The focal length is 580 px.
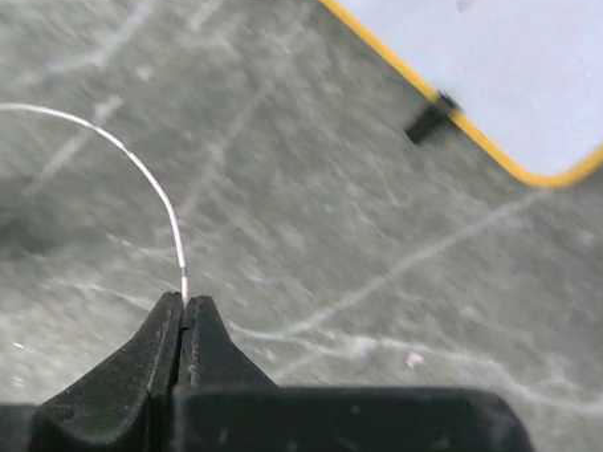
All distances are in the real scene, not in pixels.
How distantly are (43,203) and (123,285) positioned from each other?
8.5 cm

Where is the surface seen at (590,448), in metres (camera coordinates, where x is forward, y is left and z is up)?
(0.349, -0.160, -0.126)

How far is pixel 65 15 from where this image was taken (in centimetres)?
40.1

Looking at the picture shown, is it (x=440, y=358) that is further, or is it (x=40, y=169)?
(x=40, y=169)

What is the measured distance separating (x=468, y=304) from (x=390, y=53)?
0.156 m

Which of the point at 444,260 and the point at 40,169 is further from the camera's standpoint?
the point at 40,169

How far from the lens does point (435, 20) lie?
0.327 m

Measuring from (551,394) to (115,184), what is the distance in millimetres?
299

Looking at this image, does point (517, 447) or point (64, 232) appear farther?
point (64, 232)

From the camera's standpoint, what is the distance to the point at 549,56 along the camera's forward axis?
0.301 metres

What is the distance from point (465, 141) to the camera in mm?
373

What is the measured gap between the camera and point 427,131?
0.355 meters

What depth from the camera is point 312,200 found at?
37.5cm

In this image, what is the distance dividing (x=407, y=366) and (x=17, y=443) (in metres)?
0.347

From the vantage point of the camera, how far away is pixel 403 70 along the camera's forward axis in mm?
355

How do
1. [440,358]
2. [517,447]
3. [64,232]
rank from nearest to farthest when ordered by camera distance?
1. [517,447]
2. [440,358]
3. [64,232]

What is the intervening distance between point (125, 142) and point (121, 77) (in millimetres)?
47

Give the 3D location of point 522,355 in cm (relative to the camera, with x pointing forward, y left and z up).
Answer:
(35.7, -12.7, -7.6)

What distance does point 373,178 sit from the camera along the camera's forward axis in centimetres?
37.4

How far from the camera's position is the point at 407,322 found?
1.190ft

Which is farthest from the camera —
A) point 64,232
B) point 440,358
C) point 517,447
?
point 64,232

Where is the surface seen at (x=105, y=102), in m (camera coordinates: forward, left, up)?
(0.391, 0.139, 0.087)

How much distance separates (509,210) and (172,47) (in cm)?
24.3
